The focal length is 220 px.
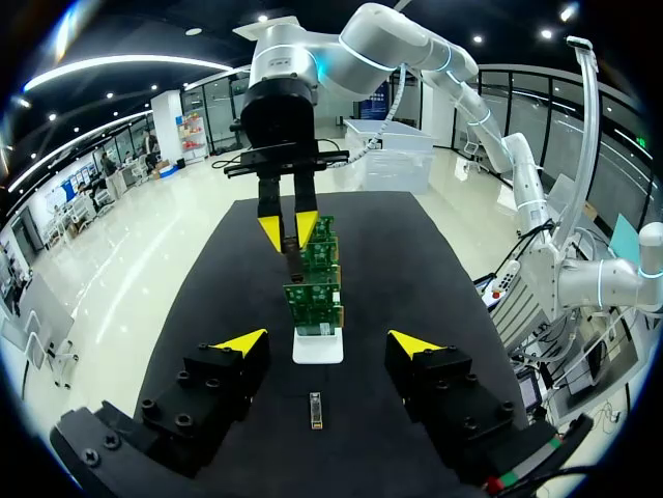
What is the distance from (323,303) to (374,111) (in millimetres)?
5199

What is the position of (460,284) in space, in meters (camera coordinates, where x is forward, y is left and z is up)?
(0.426, -0.284, -0.072)

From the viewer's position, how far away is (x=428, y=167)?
7.574 ft

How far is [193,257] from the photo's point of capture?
177.1 centimetres

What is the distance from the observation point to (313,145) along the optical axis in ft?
0.716

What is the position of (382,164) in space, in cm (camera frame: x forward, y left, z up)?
(224.3, -54.6, 97.7)

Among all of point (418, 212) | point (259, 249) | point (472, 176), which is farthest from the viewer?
point (472, 176)

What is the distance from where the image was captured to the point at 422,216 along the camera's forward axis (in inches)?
25.91

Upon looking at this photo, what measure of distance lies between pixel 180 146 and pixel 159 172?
2.982 feet

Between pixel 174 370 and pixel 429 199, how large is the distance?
284.3 centimetres

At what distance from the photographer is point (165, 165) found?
4.193 meters

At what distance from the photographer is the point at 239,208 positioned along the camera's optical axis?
2.444 feet

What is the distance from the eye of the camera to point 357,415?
24.4 cm

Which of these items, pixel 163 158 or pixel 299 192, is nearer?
pixel 299 192

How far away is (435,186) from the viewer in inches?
113.69

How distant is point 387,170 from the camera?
2.293 meters

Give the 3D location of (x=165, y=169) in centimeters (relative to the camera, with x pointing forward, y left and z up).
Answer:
(413.4, 439.7, 216.5)

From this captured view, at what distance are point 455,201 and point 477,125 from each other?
232.4 cm

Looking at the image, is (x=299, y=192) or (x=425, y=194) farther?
(x=425, y=194)

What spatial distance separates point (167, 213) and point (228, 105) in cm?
368.7

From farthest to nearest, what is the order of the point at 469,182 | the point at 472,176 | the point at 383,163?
the point at 472,176, the point at 469,182, the point at 383,163

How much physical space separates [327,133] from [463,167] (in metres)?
3.221

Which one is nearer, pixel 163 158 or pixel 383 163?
pixel 383 163
